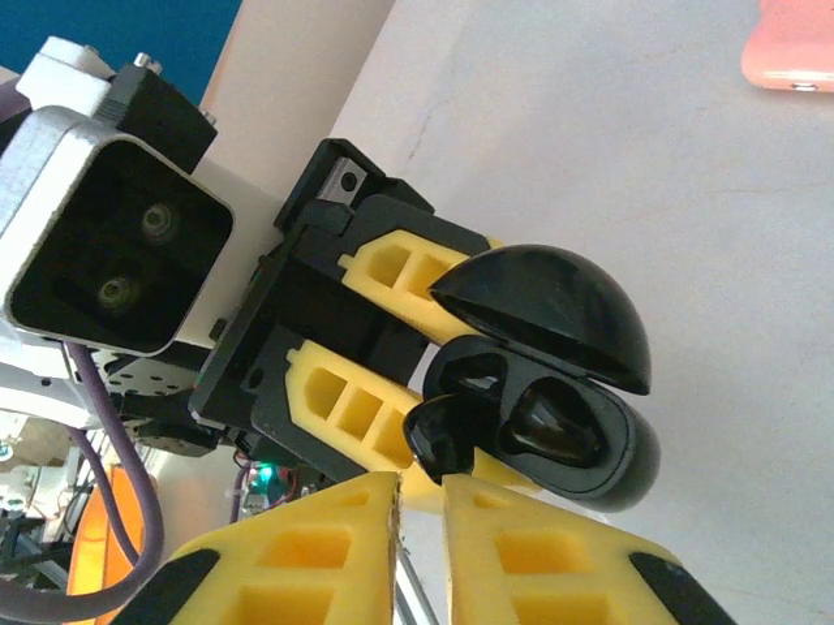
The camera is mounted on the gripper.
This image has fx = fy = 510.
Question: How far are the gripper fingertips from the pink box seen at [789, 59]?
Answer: 8.3 inches

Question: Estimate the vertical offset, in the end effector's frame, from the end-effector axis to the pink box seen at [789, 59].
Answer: 2.8 inches up

